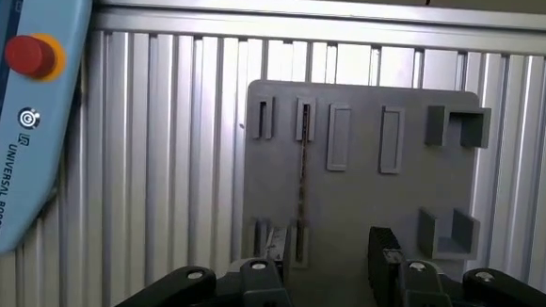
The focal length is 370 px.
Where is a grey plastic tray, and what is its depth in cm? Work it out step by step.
Pixel: (391, 150)
Opposite edges: (243, 196), (468, 208)
Size in pixels = sqrt((468 - 243)^2 + (208 - 196)^2) = 225 px
True size ≈ 20.5 cm
Distance from the camera = focal length * true size / size in pixels = 370 * 20.5 / 225 = 33.7 cm
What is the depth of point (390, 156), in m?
0.326
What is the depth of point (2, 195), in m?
0.300
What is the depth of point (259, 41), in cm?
32.9
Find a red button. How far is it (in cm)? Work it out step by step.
Pixel: (29, 56)
Opposite edges: (24, 75), (35, 39)
Size in pixels = sqrt((35 - 24)^2 + (75 - 39)^2) = 38 px
True size ≈ 2.8 cm
Distance from the camera = focal length * true size / size in pixels = 370 * 2.8 / 38 = 27.3 cm
